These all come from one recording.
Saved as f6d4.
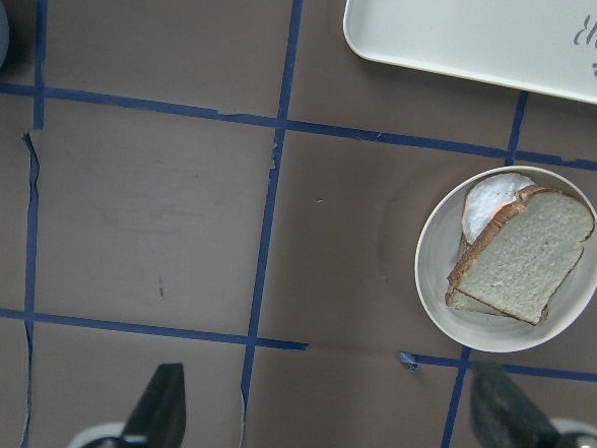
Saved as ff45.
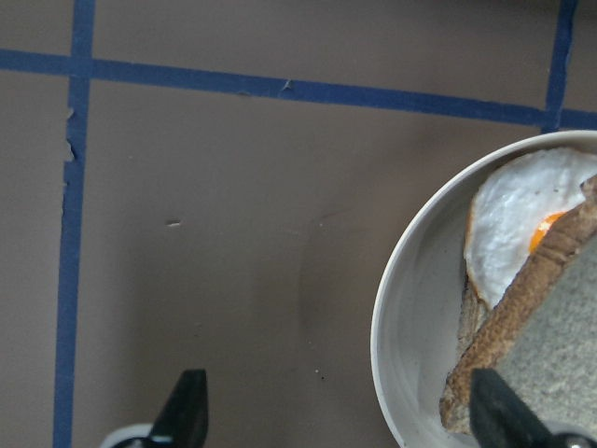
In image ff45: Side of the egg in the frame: right.
